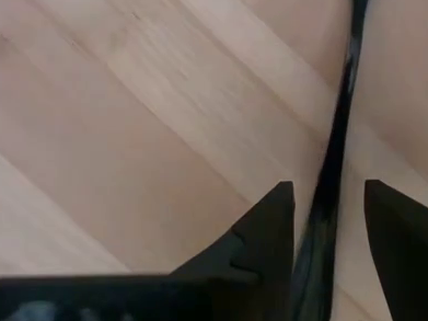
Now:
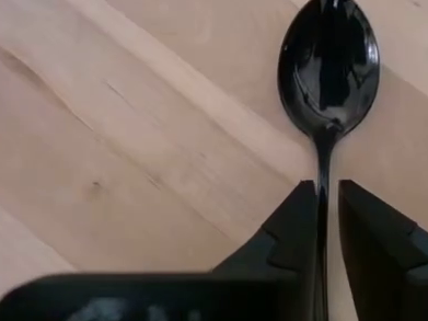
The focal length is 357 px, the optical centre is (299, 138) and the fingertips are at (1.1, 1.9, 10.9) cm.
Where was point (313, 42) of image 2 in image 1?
out of view
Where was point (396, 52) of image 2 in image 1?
out of view
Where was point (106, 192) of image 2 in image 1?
[15, 50]
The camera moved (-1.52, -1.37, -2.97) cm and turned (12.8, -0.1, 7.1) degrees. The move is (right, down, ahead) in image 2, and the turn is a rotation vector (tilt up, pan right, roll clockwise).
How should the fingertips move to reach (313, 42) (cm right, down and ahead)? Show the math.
Same point in image 1: out of view, so can't triangulate
Depth ≈ 13.3 cm
Right of the camera = (x − centre x) × depth / focal length = (313 − 299) × 13.3 / 357 = 0.5 cm
Down from the camera = (y − centre y) × depth / focal length = (42 − 138) × 13.3 / 357 = -3.6 cm
Offset = (right, down, depth) − fingertips = (0.5, -3.6, 13.3) − (1.1, 1.9, 10.9) = (-0.6, -5.5, 2.4) cm
Between the fingers? no
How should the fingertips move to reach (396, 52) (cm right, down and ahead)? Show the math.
Same point in image 1: out of view, so can't triangulate
Depth ≈ 15.7 cm
Right of the camera = (x − centre x) × depth / focal length = (396 − 299) × 15.7 / 357 = 4.3 cm
Down from the camera = (y − centre y) × depth / focal length = (52 − 138) × 15.7 / 357 = -3.8 cm
Offset = (right, down, depth) − fingertips = (4.3, -3.8, 15.7) − (1.1, 1.9, 10.9) = (3.2, -5.7, 4.8) cm
Between the fingers? no
